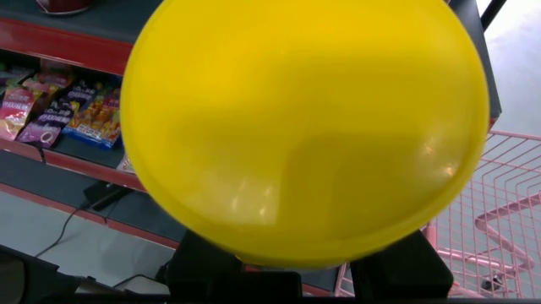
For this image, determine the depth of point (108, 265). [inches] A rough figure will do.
Relative to the camera, point (108, 265) sits at a depth of 42in.
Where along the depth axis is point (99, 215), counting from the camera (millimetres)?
Measured from the camera, point (99, 215) is 1069mm away.
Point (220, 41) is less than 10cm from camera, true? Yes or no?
Yes.
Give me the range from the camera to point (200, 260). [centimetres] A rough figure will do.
The z-distance from the camera to point (200, 260) is 8cm.
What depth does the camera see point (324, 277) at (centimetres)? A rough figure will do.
Measured from the camera, point (324, 277) is 93cm away.
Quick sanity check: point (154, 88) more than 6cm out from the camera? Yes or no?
Yes.
